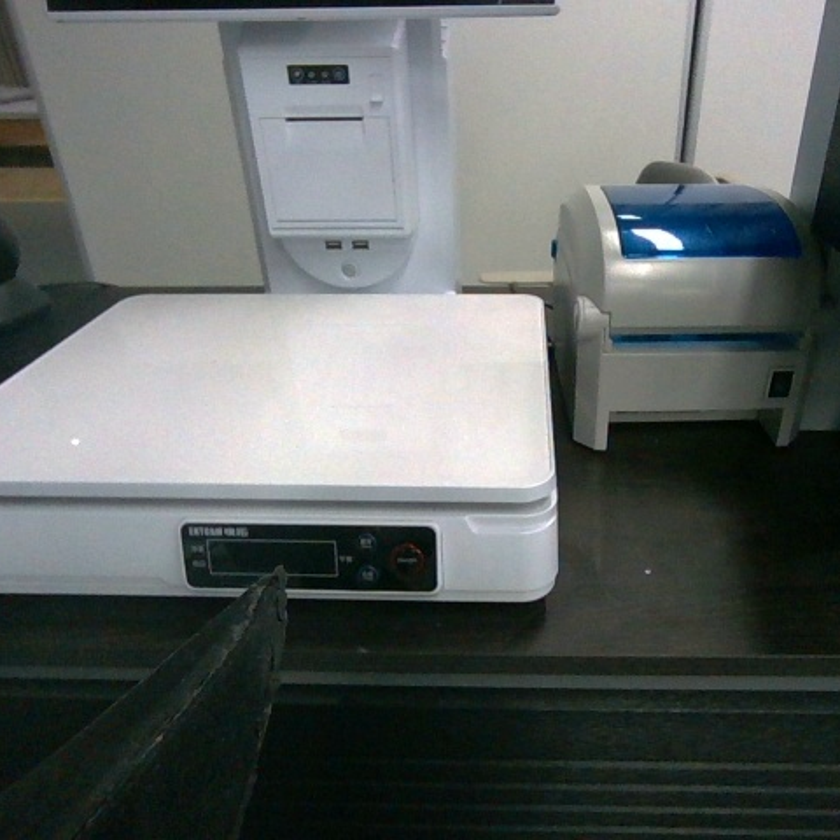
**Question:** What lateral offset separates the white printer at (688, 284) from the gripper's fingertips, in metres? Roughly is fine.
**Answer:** 0.11 metres right

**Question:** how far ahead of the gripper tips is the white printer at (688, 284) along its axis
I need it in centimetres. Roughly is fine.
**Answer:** 39 centimetres

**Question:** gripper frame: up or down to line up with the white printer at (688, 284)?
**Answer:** Down

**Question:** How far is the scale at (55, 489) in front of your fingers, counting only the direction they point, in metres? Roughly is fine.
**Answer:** 0.21 metres

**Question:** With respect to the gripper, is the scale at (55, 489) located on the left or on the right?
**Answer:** Left

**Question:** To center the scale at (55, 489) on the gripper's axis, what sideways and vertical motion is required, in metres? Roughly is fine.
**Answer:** 0.24 metres left / 0.13 metres down

